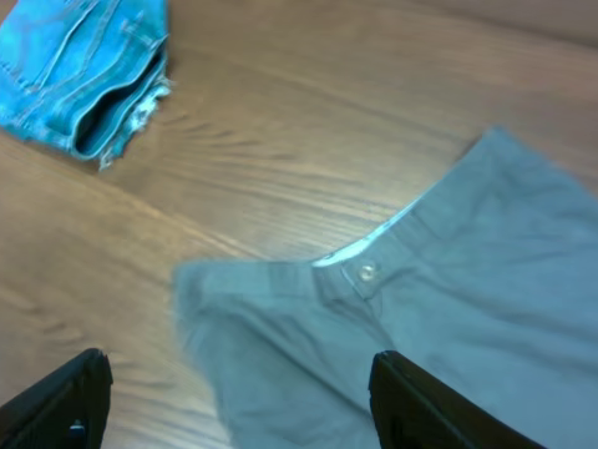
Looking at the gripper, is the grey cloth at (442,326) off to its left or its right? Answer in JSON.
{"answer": "right"}
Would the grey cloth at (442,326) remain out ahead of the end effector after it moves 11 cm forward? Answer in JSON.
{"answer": true}
